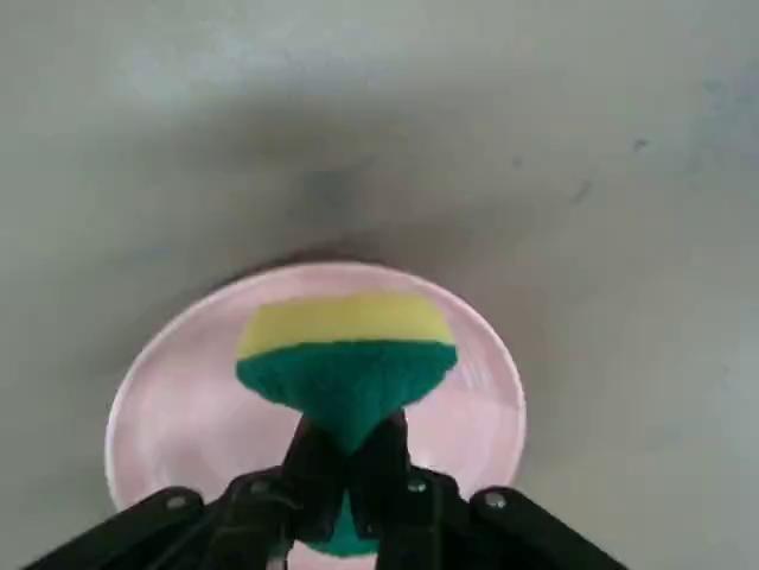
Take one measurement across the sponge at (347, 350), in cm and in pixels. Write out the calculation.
Physical span ≈ 5.5 cm
Endpoints: (277, 303), (420, 398)
Span in pixels = √((420 - 277)² + (398 - 303)²) = 172 px
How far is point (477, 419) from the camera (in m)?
0.241
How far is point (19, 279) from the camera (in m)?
0.190
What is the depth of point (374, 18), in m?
0.177
